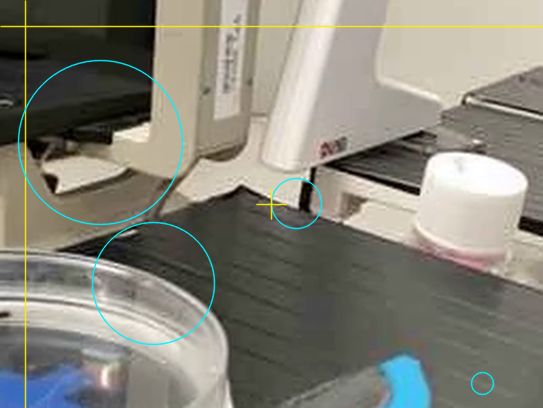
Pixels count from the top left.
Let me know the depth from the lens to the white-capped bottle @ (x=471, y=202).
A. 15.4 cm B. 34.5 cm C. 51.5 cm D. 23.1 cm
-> B.
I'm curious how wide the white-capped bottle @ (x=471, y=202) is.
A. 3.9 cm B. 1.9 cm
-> A.
